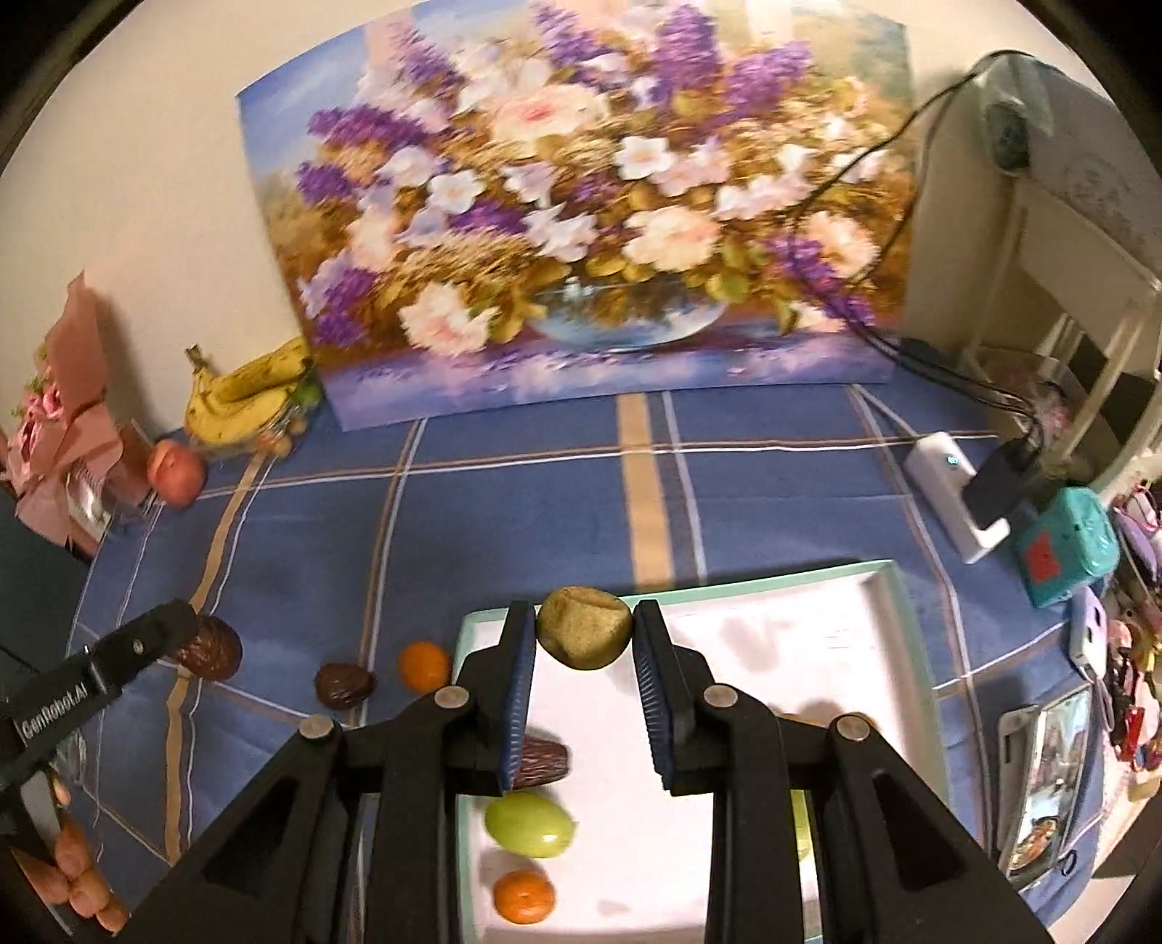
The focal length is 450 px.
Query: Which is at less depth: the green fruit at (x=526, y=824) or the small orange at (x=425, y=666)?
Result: The green fruit
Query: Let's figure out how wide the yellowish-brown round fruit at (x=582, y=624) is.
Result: About 2.5 centimetres
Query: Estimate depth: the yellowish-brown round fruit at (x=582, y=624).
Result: About 11.0 centimetres
